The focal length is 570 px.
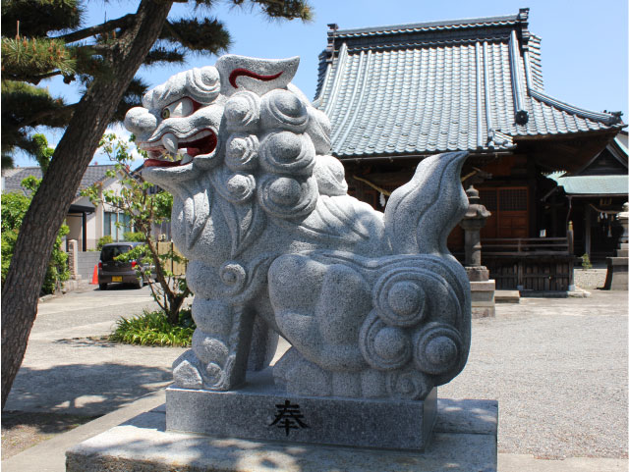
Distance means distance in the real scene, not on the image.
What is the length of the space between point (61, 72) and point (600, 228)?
74.0 feet

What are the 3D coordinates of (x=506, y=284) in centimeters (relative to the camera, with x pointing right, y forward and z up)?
(445, 1316, -112)

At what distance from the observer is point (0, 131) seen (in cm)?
412

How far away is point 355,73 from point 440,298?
13.1 meters

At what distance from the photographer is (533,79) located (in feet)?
45.6

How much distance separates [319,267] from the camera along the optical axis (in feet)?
8.99

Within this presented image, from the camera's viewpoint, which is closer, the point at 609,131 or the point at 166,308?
the point at 166,308

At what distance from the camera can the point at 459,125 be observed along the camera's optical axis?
12156mm

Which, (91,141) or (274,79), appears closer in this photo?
(274,79)

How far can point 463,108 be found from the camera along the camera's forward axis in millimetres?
12891

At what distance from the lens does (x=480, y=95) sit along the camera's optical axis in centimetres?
1313

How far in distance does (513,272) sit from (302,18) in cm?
1014

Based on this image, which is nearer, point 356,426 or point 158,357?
point 356,426

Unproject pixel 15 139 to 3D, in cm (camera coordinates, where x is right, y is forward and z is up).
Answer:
(-227, 431, 73)

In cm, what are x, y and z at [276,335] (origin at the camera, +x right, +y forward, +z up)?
(-23, 341, -60)

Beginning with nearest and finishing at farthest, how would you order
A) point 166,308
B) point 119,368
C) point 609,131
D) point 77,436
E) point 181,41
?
point 77,436 → point 181,41 → point 119,368 → point 166,308 → point 609,131

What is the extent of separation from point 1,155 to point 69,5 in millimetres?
1571

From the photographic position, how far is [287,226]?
9.30 ft

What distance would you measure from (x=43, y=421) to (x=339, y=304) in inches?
131

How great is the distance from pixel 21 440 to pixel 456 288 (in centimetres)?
348

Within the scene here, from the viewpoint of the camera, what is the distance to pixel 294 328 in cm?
274

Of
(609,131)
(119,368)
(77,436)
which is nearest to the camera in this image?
(77,436)

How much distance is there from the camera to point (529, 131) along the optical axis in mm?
11531
